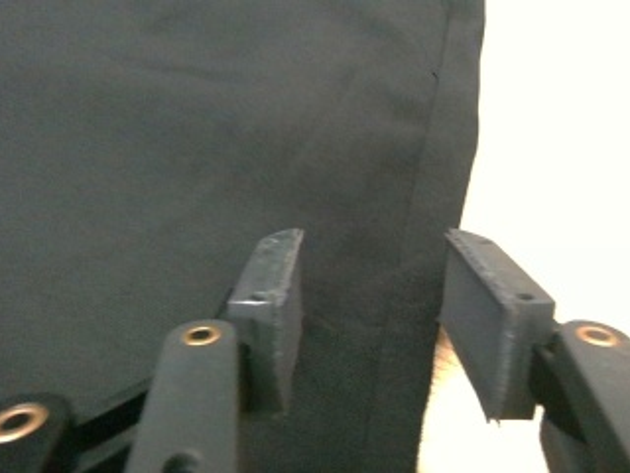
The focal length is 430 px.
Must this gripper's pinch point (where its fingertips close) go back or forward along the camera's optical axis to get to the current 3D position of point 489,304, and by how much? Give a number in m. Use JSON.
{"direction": "back", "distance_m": 0.040}

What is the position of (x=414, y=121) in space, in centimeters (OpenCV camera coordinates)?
(3.3, -3.8, 13.9)

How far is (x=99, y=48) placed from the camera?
152 mm

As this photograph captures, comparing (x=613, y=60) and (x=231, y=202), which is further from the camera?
(x=613, y=60)

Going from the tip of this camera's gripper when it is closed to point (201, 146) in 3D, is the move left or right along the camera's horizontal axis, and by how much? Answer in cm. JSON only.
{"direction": "left", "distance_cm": 4.7}

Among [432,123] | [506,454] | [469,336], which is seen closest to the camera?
[469,336]

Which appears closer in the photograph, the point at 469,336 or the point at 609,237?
the point at 469,336

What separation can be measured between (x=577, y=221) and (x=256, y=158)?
10.1 cm

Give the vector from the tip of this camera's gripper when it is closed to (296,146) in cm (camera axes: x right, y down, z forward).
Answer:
(-2.0, -3.2, 1.0)

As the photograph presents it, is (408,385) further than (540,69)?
No

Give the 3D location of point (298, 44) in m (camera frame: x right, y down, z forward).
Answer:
(-0.006, -0.068, 0.153)

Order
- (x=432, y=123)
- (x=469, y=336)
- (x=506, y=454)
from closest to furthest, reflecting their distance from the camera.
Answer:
(x=469, y=336) < (x=506, y=454) < (x=432, y=123)

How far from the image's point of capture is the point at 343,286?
101mm

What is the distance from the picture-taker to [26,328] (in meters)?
0.099

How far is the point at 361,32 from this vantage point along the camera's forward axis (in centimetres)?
15.8

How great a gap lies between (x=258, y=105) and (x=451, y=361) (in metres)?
0.089

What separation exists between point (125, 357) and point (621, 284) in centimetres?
13.5

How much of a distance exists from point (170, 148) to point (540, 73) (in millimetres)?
134

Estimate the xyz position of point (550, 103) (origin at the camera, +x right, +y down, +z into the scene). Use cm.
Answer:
(8.5, -4.8, 14.9)

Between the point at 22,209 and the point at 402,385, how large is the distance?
104 mm

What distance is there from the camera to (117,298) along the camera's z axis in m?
0.102

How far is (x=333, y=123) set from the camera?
0.127 m

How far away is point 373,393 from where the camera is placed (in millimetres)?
91

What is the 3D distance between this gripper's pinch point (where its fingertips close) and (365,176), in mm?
23

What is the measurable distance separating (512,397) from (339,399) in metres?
0.036

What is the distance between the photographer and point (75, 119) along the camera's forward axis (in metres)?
0.132

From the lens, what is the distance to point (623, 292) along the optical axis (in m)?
0.120
